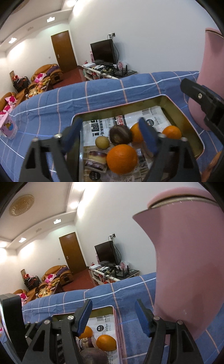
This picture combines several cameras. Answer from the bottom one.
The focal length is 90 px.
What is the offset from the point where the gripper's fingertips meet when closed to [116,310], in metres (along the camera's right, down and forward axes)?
(0.009, 0.046, 0.085)

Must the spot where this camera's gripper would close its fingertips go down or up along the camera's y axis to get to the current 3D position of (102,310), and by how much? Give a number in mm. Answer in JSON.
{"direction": "down", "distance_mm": 41}

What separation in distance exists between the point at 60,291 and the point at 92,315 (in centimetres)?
221.4

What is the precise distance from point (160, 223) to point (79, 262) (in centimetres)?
454.0

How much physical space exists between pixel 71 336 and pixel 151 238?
0.117 m

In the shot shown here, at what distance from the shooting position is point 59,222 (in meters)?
2.837

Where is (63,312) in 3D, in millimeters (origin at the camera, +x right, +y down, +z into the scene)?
(-166, 115, 242)

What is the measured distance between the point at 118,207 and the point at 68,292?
4.497 feet

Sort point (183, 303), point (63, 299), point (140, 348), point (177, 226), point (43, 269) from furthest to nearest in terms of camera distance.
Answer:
point (43, 269)
point (63, 299)
point (140, 348)
point (183, 303)
point (177, 226)

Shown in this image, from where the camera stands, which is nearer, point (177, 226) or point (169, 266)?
point (177, 226)

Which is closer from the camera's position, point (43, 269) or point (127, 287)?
point (127, 287)

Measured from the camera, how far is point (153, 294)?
0.679 ft

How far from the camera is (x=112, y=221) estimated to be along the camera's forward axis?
4.185 ft

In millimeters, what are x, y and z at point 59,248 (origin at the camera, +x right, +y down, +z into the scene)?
(-2596, -1466, 3465)

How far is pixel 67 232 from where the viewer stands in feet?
11.390

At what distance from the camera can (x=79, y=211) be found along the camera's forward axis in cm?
231.2

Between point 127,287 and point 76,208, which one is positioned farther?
point 76,208

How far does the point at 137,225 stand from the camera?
3.034ft

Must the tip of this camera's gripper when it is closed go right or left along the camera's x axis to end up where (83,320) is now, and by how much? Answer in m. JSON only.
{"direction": "left", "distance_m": 0.032}

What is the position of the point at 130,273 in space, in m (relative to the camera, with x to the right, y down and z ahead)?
(0.274, -0.081, 1.287)

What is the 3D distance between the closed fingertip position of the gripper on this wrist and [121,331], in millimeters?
95

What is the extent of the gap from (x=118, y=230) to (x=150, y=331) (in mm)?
1495

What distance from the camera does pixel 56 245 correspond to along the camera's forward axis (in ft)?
10.878

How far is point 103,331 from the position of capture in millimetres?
179

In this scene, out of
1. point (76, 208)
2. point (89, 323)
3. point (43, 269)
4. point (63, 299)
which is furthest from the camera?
point (43, 269)

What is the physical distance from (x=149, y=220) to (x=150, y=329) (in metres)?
0.099

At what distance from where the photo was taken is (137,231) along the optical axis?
98.4cm
